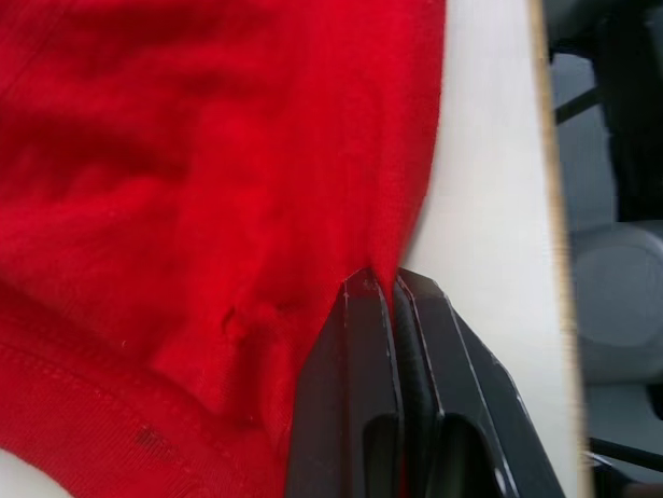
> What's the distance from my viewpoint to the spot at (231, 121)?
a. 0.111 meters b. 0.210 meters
a
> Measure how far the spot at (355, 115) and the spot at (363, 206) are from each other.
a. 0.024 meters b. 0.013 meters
a
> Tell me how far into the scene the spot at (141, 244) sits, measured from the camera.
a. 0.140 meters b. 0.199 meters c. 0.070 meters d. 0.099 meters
d
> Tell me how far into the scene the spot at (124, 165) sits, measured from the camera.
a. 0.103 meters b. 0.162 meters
a
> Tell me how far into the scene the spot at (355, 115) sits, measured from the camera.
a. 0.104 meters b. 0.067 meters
a
